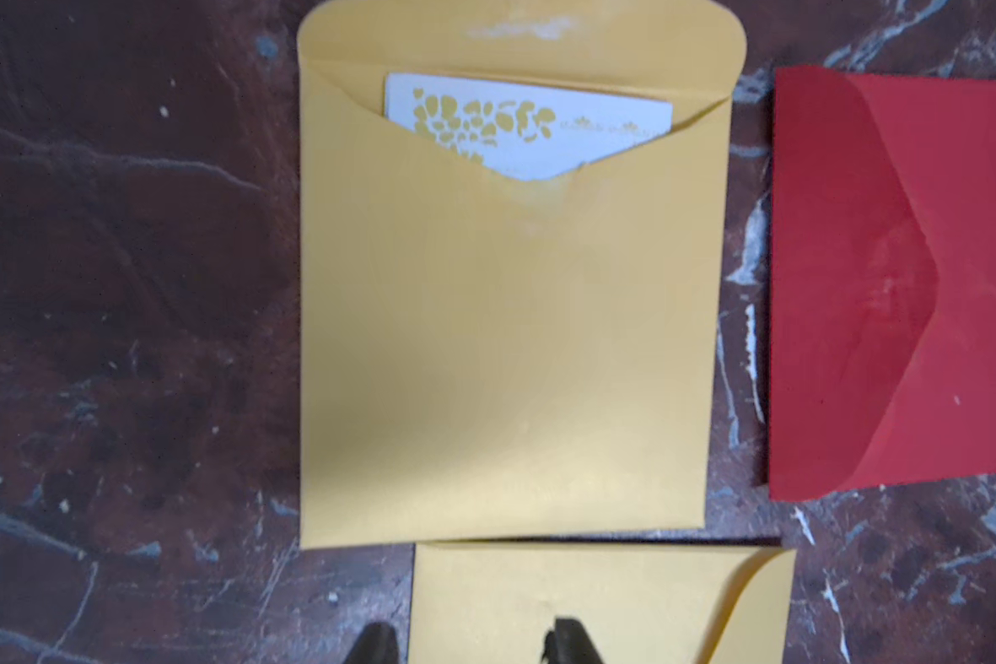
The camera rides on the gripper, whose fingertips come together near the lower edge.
To bring the tool in line with the half-hidden card @ (528, 126), nudge it right.
The gripper is lined up with the unsealed yellow envelope @ (508, 317) once it moves 9 millimeters to the right and 24 millimeters up.
Laterally, the red envelope @ (928, 283) lies away from the gripper tips by 133 millimeters to the right.
Measured left/right from the fingertips, the folded yellow envelope @ (665, 626) sits 55 millimeters to the right.
In the wrist view, the vertical jog that puts the tool tip in line with the half-hidden card @ (528, 126) is 66 millimeters up.
